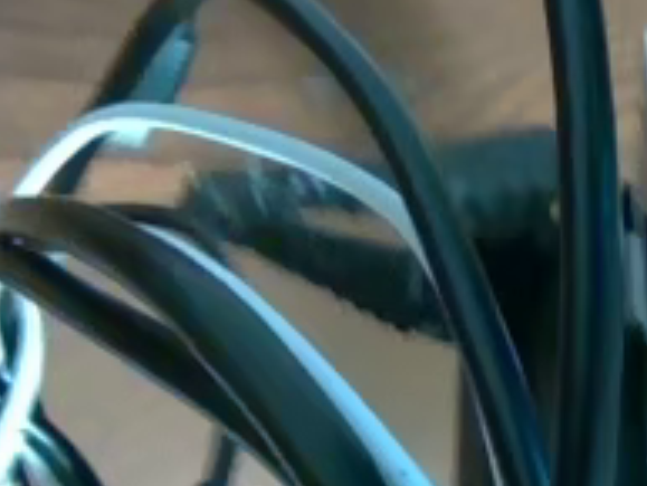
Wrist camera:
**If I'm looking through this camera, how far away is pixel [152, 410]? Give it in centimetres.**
41.2 centimetres

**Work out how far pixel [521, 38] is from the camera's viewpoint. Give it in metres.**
0.604 metres

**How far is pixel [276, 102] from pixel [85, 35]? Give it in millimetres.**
93 millimetres

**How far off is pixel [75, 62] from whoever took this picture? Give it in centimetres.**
37.8 centimetres

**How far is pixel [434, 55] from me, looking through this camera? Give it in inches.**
21.2 inches

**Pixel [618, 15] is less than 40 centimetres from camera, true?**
No

